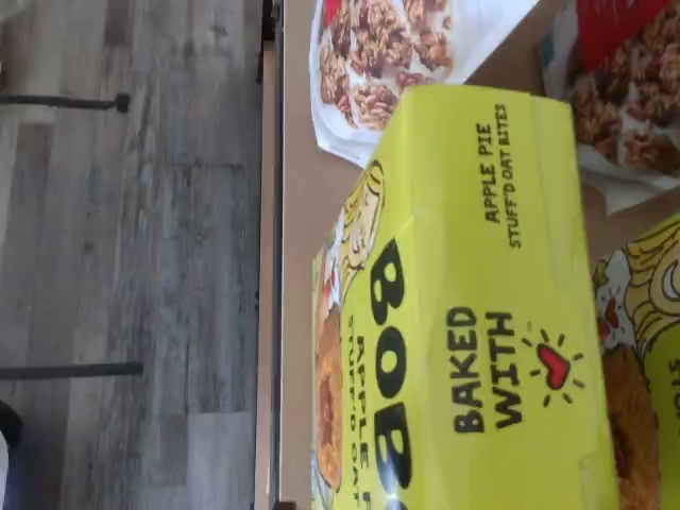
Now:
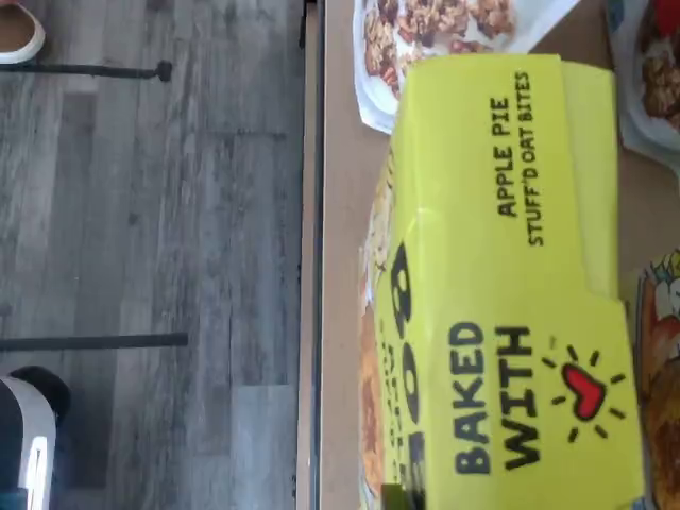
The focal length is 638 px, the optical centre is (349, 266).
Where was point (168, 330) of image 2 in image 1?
[123, 359]
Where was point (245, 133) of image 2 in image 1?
[203, 164]
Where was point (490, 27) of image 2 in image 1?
[431, 60]
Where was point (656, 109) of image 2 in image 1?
[583, 137]
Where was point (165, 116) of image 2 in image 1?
[122, 146]
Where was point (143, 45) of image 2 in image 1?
[102, 77]
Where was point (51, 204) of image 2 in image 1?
[5, 233]
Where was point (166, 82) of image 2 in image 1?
[123, 113]
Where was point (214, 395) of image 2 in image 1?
[170, 424]
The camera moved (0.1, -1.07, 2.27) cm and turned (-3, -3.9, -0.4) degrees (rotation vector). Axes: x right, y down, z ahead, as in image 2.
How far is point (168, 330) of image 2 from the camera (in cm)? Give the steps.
Same point in image 1: (123, 359)
Lens distortion: small
With the camera's turn undone = (123, 359) rotated by (3, 3.9, 0.4) degrees = (172, 322)
Parallax in y = 322 - 330 = -8 px, too small to triangulate
Estimated depth: about 99.4 cm
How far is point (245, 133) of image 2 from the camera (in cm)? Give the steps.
Same point in image 1: (203, 164)
Lens distortion: small
With the camera's turn undone = (203, 164) rotated by (3, 3.9, 0.4) degrees = (248, 130)
Parallax in x = 248 - 245 = 3 px, too small to triangulate
Estimated depth: about 110.0 cm
